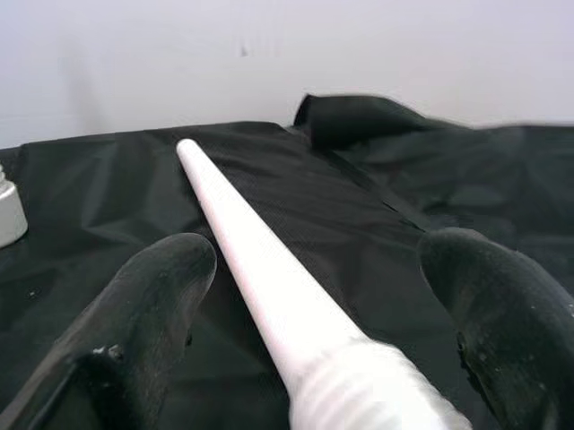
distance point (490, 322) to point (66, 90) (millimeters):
488
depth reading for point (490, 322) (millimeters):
71
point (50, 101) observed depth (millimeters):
420
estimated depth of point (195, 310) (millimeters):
90
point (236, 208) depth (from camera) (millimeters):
224
